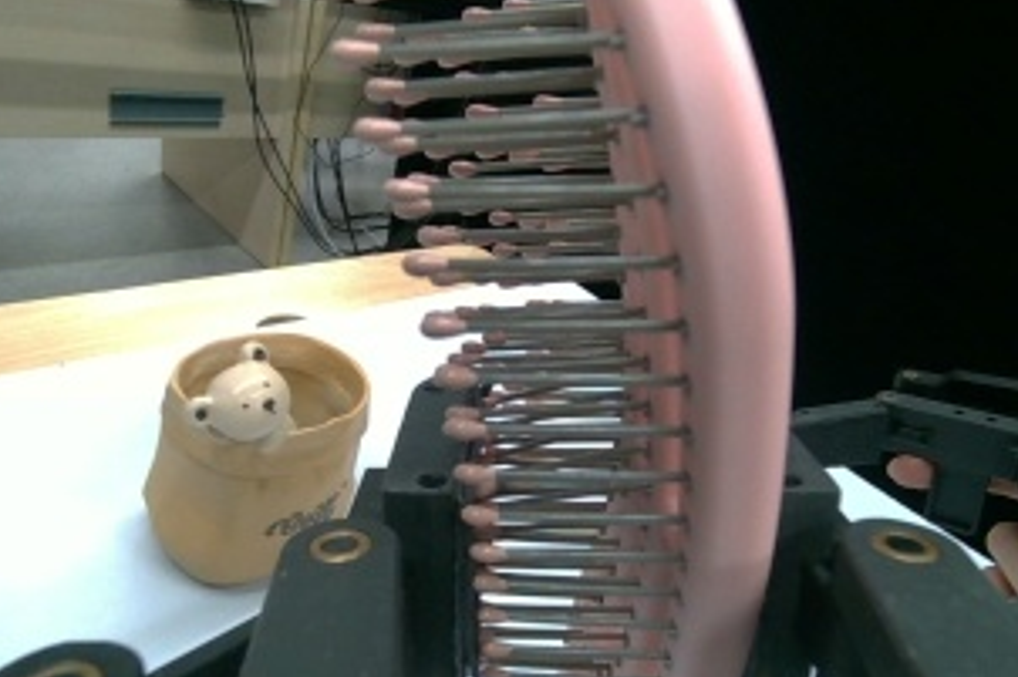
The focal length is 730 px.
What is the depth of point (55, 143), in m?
1.982
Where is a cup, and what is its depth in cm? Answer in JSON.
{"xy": [257, 473], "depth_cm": 26.5}
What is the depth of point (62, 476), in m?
0.318
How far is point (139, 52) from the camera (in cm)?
129.1
